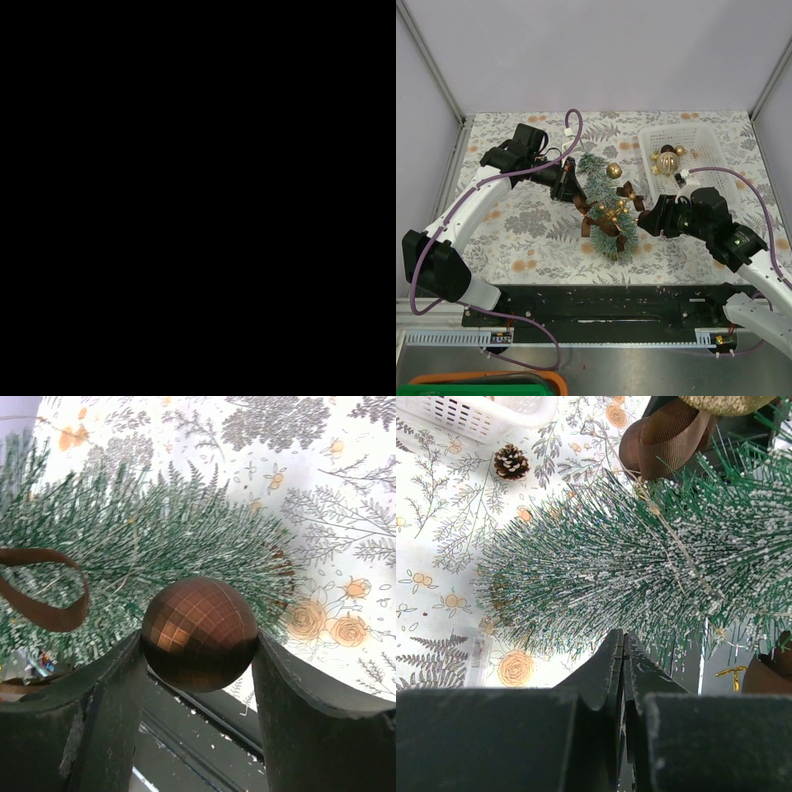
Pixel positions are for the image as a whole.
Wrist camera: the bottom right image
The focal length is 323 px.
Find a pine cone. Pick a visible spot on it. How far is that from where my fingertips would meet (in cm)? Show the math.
Where the fingertips would meet: pixel (622, 639), depth ≈ 14.9 cm
Pine cone: pixel (511, 460), depth ≈ 35.9 cm
Forward = object depth - fingertip depth = 35.9 - 14.9 = 21.0 cm
Right of the fingertips ≈ -12.7 cm
Down from the fingertips ≈ -17.2 cm
Distance = sqrt(forward^2 + right^2 + down^2) = sqrt(21.0^2 + (-12.7)^2 + (-17.2)^2) = 30.0 cm
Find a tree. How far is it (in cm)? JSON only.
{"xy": [675, 553], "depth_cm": 14.3}
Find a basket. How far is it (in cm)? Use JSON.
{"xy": [485, 412], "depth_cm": 27.7}
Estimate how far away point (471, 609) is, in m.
0.336
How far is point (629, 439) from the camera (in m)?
0.226
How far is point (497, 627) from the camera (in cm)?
34.7
